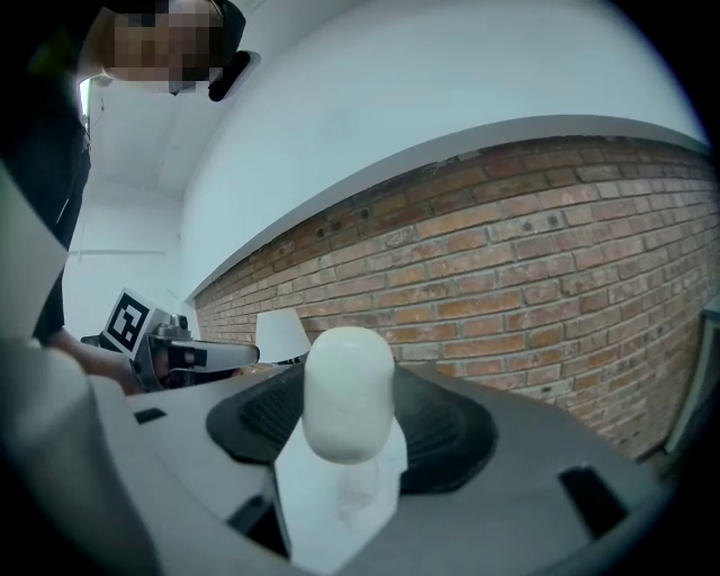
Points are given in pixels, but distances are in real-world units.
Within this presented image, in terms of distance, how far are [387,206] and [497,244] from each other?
0.335 metres

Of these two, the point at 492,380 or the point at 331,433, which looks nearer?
the point at 331,433

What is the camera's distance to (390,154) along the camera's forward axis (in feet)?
1.133

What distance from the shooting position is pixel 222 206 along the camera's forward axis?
785 mm

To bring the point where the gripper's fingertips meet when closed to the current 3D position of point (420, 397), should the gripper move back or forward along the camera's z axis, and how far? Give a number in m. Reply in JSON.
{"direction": "back", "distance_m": 0.034}

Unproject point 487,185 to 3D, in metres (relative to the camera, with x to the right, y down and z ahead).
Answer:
(0.356, -0.282, 0.359)

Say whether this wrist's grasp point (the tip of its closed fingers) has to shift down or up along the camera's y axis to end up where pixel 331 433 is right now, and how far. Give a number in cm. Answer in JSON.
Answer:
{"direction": "down", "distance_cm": 3.5}

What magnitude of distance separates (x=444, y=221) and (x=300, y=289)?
1.898 feet

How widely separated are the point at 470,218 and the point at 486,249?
92 millimetres

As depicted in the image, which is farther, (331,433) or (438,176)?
(438,176)

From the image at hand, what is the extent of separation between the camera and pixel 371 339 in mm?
96

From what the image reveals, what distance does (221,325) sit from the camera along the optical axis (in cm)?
117.2

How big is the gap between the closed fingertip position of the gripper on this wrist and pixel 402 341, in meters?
0.432

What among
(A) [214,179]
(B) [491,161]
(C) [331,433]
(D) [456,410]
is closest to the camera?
(D) [456,410]

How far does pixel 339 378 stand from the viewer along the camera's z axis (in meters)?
0.085

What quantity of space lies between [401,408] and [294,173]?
25.95 inches

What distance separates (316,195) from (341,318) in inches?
16.29

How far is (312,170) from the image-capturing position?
45.8 centimetres

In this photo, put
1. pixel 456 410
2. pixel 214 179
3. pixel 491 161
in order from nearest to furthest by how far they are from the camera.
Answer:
pixel 456 410 → pixel 491 161 → pixel 214 179

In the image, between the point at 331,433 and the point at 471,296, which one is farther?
the point at 471,296

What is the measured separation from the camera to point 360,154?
381 millimetres

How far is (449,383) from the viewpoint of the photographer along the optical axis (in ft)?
0.222

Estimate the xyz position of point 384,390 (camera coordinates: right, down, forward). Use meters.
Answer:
(0.015, 0.060, 0.090)

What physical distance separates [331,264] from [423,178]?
41.7 centimetres

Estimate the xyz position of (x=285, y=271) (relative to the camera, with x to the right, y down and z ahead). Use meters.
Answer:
(-0.328, -0.072, 0.733)

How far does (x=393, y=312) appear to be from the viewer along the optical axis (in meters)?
0.509

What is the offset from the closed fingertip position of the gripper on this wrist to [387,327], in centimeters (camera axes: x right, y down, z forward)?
(9.9, 7.3, 41.4)
